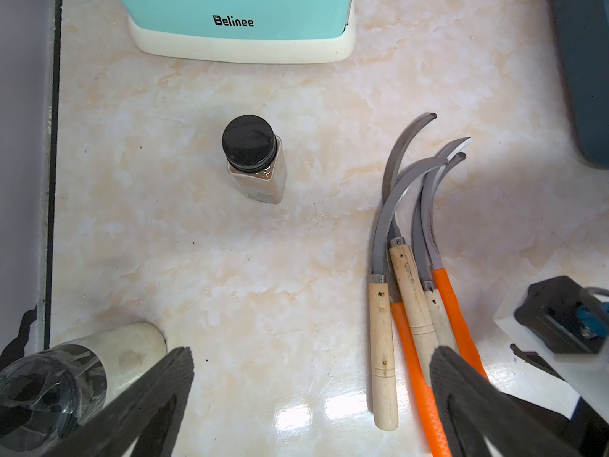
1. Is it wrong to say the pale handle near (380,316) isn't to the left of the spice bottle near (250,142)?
no
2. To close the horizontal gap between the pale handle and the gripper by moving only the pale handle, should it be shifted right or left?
left
